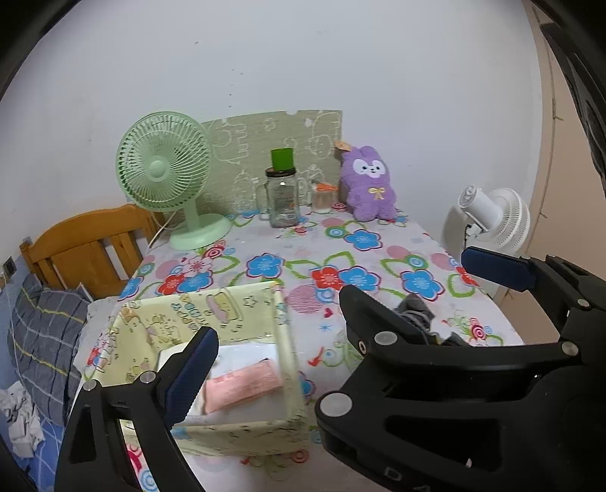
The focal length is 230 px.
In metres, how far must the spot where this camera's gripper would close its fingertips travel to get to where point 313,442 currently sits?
0.15

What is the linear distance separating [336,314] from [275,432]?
21.9 cm

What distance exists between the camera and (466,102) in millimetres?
514

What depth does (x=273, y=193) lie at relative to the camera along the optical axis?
0.51 metres

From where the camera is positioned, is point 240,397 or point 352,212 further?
point 352,212

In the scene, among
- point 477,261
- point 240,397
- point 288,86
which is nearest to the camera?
point 477,261

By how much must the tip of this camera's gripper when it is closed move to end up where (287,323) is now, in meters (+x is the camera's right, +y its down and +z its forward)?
(-0.015, 0.016, 0.066)

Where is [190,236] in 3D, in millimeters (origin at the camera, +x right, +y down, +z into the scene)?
(-278, -68, 513)

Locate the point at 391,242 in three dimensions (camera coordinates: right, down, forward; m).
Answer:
(0.188, -0.049, 0.482)

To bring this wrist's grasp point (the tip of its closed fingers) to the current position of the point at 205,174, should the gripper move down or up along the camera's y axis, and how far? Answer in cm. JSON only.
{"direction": "up", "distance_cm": 21.6}

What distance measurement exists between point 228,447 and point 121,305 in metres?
0.37

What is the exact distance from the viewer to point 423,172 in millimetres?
664

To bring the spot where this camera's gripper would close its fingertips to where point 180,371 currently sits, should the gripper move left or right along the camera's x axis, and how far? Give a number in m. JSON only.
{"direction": "left", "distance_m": 0.048}

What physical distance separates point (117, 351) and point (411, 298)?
344 millimetres

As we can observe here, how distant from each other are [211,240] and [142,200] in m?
0.19

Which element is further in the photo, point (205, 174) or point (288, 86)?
point (288, 86)

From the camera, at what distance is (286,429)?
0.12m

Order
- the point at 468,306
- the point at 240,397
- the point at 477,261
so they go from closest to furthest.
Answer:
1. the point at 477,261
2. the point at 240,397
3. the point at 468,306

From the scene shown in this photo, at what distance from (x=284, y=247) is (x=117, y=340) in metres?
0.36

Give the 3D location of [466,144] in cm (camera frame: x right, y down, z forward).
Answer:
(58.2, -43.4, 61.0)

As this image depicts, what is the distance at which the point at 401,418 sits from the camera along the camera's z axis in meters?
0.04

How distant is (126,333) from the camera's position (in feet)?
0.65

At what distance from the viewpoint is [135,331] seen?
8.46 inches

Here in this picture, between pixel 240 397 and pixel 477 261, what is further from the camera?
pixel 240 397

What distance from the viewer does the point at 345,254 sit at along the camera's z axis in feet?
1.48

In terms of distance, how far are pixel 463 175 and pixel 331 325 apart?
79.1 cm

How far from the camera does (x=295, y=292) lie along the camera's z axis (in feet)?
1.21
